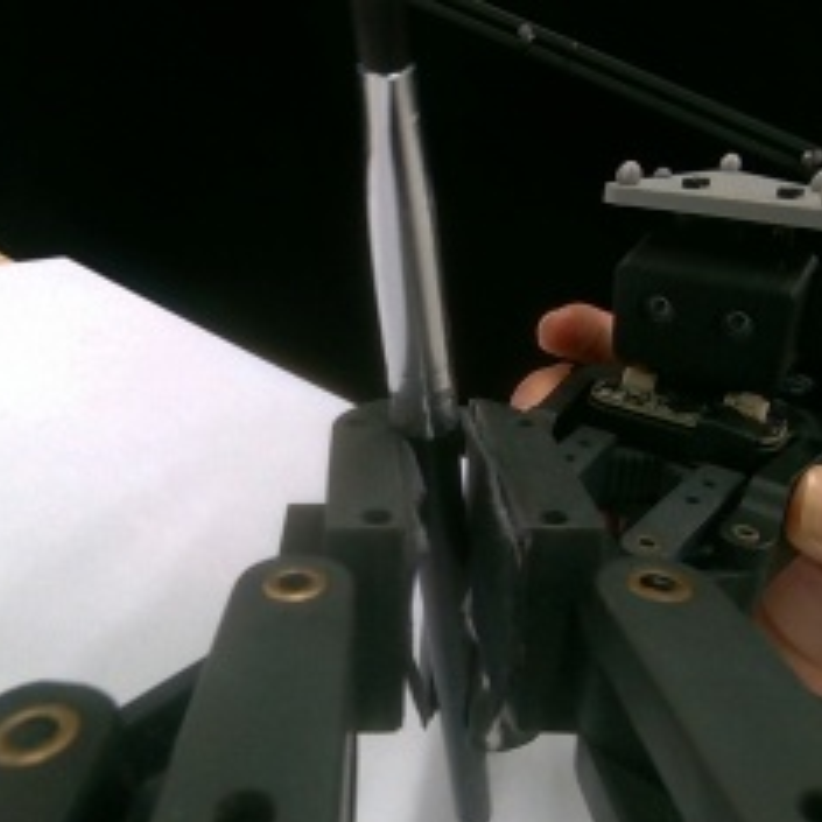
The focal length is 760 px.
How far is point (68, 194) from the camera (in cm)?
116.9
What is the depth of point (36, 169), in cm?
117.9
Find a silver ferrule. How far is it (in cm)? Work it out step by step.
Location: (400, 190)
Edge pixels: (382, 76), (427, 440)
Size in the image = sqrt((427 - 382)^2 + (440 - 76)^2) = 367 px
Real size ≈ 4.2 cm
Depth = focal length * real size / size in the image = 760 * 4.2 / 367 = 8.7 cm
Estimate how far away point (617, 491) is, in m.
0.190
